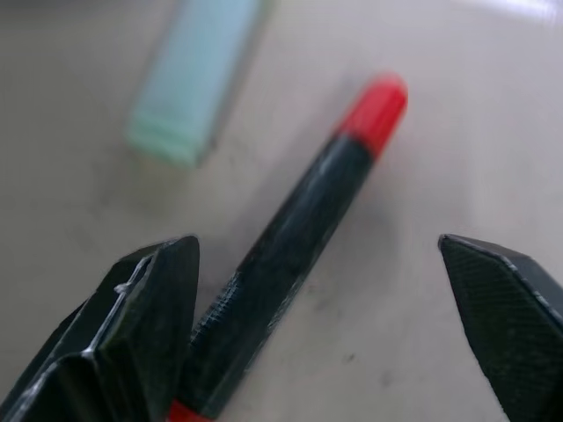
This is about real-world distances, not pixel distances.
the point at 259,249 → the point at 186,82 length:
0.06 meters
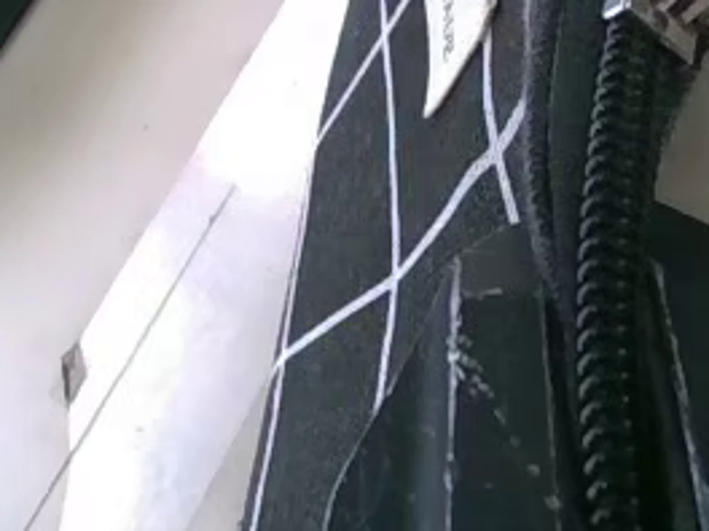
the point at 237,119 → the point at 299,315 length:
0.06 meters
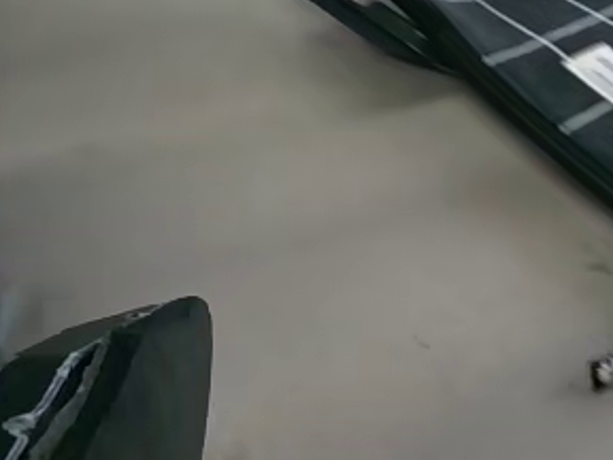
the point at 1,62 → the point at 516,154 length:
0.20 meters
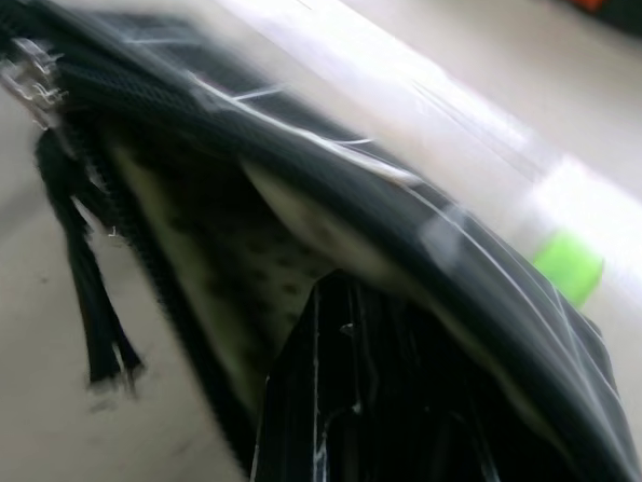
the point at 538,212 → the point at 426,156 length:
0.06 meters
